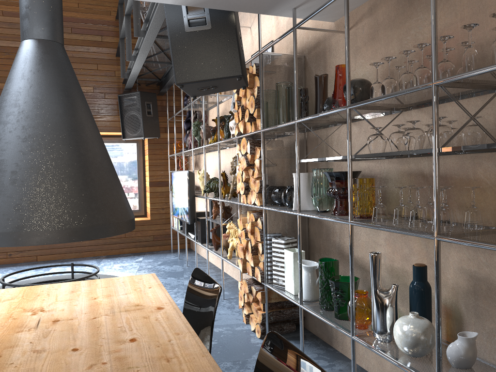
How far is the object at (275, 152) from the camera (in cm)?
332.8
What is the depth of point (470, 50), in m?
1.523
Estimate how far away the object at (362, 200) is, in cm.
223.0
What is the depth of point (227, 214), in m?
4.417
